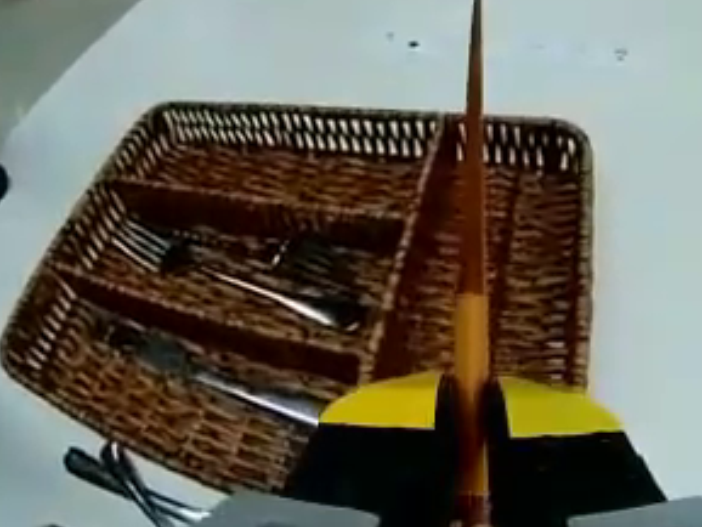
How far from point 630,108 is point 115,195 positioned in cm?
42.3

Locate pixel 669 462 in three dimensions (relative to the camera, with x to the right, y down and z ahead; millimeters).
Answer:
(152, 111, 213)

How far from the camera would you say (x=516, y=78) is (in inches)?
15.82

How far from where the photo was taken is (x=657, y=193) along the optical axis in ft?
1.00

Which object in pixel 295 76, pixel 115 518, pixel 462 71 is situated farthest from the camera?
pixel 295 76

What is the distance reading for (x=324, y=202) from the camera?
1.177ft

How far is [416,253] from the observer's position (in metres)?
0.29

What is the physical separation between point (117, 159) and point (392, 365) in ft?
0.90

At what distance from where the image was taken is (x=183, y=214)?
1.196ft

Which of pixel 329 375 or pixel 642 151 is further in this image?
pixel 642 151

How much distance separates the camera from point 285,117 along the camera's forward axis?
14.57 inches

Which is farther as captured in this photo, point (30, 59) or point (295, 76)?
point (30, 59)

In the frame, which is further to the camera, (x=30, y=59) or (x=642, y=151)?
(x=30, y=59)

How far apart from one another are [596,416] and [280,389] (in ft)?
0.73

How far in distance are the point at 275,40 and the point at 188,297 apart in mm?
318

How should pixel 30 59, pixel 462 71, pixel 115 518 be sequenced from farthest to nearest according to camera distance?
1. pixel 30 59
2. pixel 462 71
3. pixel 115 518

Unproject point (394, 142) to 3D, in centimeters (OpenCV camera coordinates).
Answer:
(3.0, -8.5, 35.1)

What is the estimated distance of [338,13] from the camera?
527mm

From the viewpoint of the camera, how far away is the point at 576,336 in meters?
0.22

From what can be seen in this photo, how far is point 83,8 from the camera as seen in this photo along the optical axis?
2.98 m

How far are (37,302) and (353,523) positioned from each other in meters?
0.34

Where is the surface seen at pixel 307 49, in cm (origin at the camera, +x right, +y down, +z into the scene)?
(-5.0, -21.5, 49.3)

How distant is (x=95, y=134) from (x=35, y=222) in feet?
0.39
